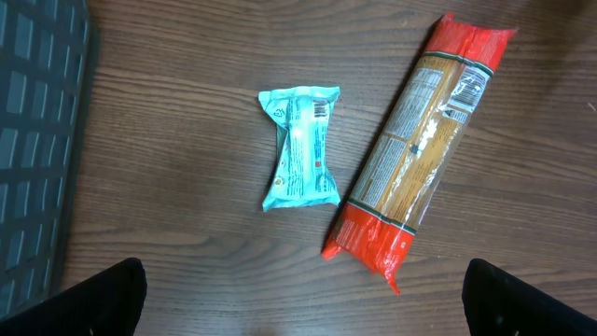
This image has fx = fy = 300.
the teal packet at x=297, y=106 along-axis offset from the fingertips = 22.9 cm
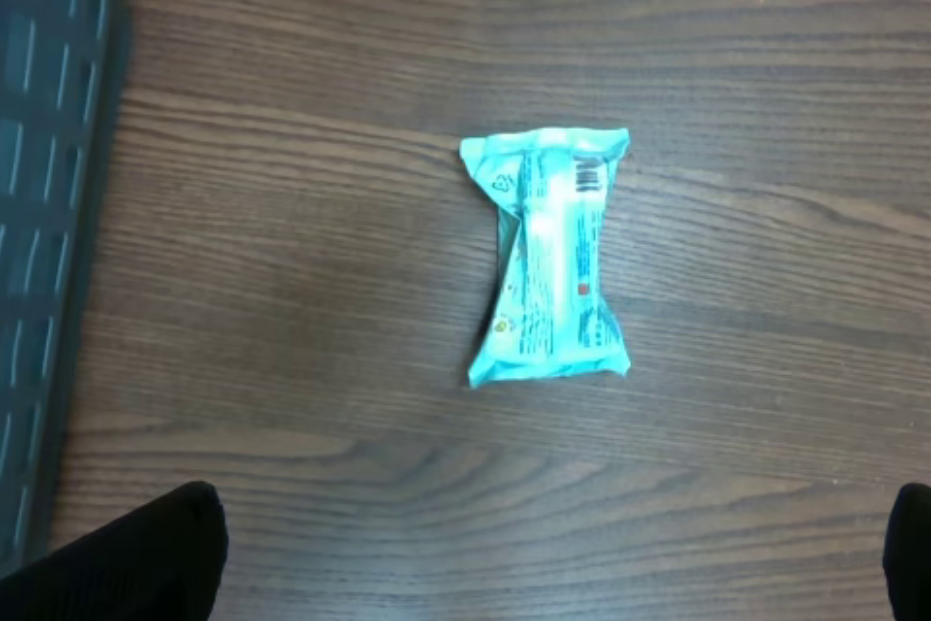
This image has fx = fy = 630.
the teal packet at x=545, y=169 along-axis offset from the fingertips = 22.9 cm
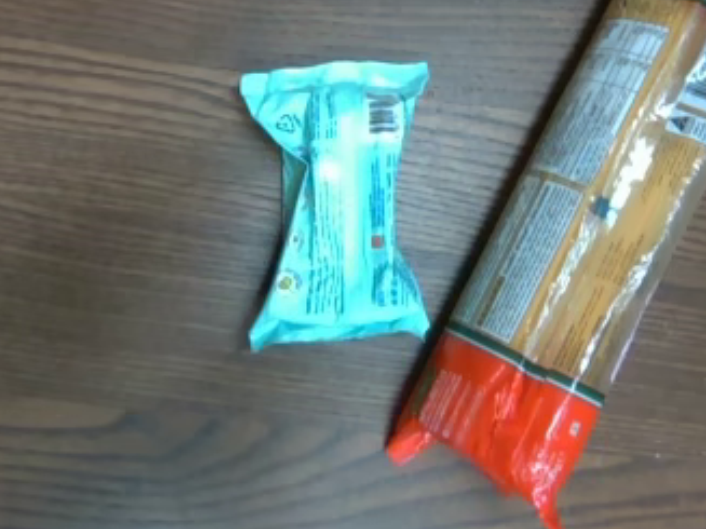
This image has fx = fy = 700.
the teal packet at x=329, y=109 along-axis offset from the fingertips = 22.9 cm
